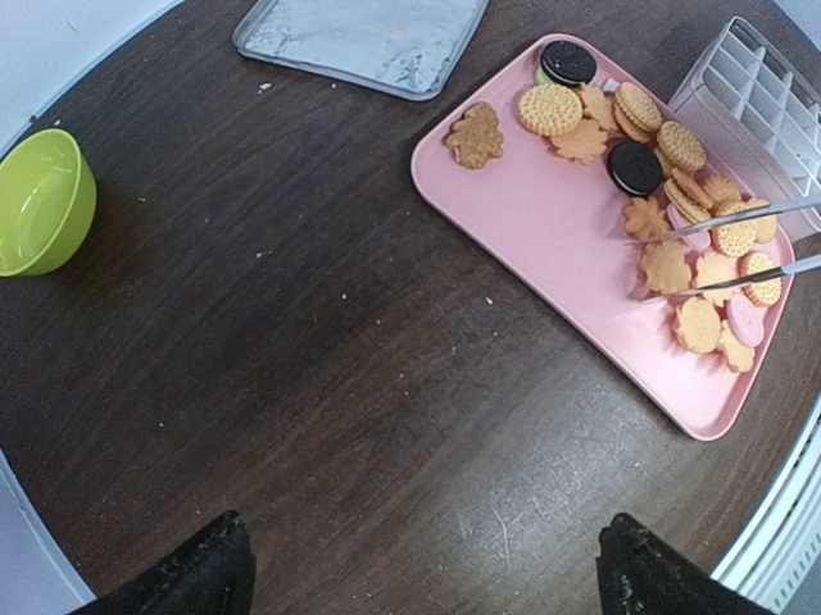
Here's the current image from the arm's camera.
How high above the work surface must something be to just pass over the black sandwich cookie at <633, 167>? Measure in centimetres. ~1.5 cm.
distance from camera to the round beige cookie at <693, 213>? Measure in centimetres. ~26.9 cm.
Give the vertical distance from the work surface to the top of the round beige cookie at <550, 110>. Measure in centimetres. ~2.8 cm.
